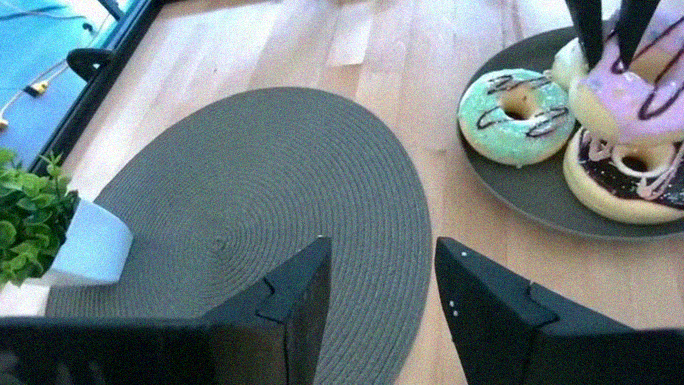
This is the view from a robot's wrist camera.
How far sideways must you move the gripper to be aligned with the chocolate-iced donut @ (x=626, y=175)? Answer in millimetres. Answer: 170 millimetres right
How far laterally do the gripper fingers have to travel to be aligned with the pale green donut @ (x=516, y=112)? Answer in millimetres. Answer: 125 millimetres right
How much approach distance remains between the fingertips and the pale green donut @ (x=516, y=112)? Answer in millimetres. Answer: about 182 millimetres
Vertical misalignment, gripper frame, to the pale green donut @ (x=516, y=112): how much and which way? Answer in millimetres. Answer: 25 millimetres up
